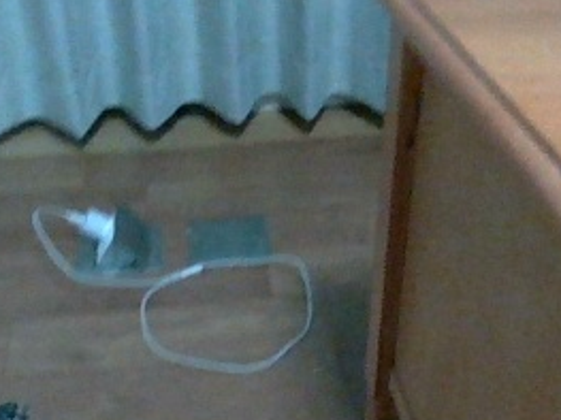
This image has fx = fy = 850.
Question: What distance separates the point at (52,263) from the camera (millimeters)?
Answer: 1270

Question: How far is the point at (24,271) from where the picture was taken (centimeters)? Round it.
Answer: 125

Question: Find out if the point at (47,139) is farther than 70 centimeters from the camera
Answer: yep

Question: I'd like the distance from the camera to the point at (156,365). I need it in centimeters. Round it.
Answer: 107

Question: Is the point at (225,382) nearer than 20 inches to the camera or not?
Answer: nope

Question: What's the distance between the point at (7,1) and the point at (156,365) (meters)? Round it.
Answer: 0.72

